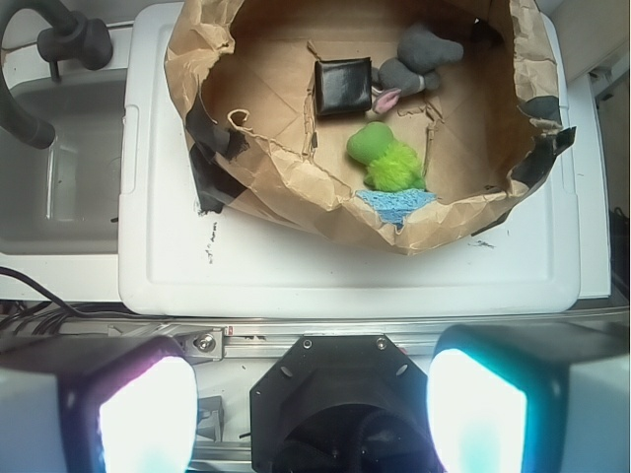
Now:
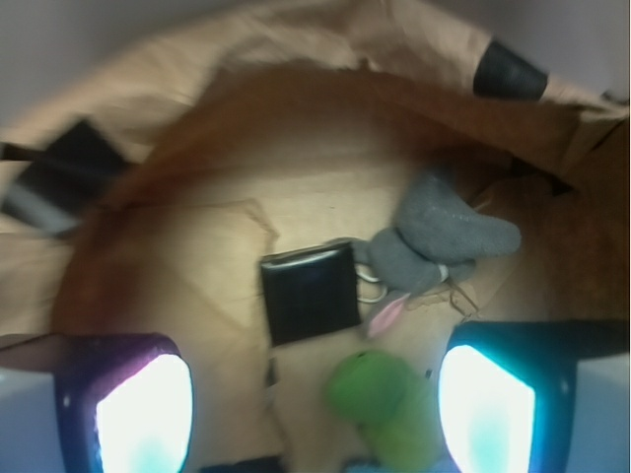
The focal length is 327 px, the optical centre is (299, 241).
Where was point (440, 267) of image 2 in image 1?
[419, 77]
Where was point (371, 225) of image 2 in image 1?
[381, 60]
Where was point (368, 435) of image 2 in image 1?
[371, 170]
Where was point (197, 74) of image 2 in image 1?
out of view
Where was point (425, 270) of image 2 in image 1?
[411, 76]
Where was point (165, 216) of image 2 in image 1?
[254, 45]
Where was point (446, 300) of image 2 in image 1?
[423, 111]
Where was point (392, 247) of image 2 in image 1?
[393, 64]
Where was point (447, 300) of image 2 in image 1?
[423, 111]
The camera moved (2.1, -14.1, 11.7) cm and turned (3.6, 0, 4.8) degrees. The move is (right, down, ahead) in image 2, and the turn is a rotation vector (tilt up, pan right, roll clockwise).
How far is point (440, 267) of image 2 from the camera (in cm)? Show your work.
Match in image 1: (419, 77)
Lens distortion: small
With the camera's turn undone = (419, 77) rotated by (-3.6, 0, -4.8) degrees = (403, 93)
Parallax in y = 93 - 267 = -174 px
Pixels from centre = 93 - 241 = -148 px
Depth = (focal length · move down - pixels from centre · move ahead) / parallax = (327 · (-14.1) - (-148) · 11.7) / (-174) = (-4610.7 - (-1731.6)) / (-174) = -2879.1 / (-174) = 16.5 cm
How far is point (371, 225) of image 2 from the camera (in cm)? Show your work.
Match in image 1: (381, 60)
Lens distortion: small
With the camera's turn undone = (381, 60) rotated by (-3.6, 0, -4.8) degrees = (364, 80)
Parallax in y = 80 - 225 = -145 px
Pixels from centre = 80 - 241 = -161 px
Depth = (focal length · move down - pixels from centre · move ahead) / parallax = (327 · (-14.1) - (-161) · 11.7) / (-145) = (-4610.7 - (-1883.7)) / (-145) = -2727 / (-145) = 18.8 cm
